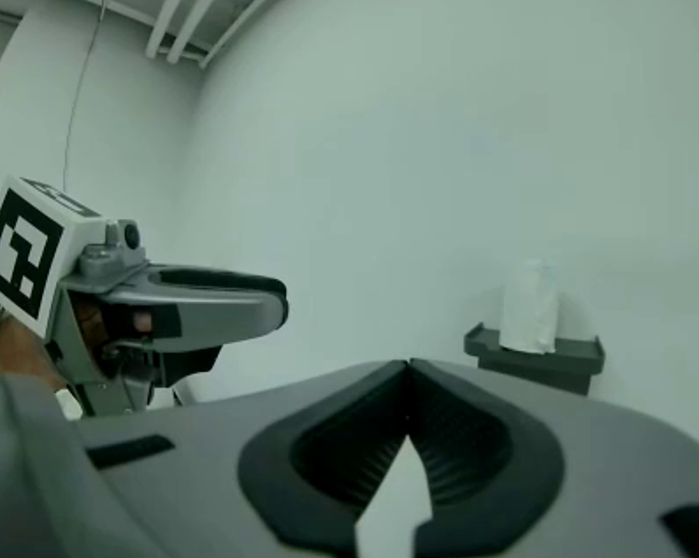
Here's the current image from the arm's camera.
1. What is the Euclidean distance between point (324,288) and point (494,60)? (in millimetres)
592 mm
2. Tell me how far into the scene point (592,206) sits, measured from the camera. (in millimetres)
255 mm
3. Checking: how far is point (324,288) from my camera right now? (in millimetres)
632 mm
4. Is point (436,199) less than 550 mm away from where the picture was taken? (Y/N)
Y
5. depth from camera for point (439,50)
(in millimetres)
389 mm
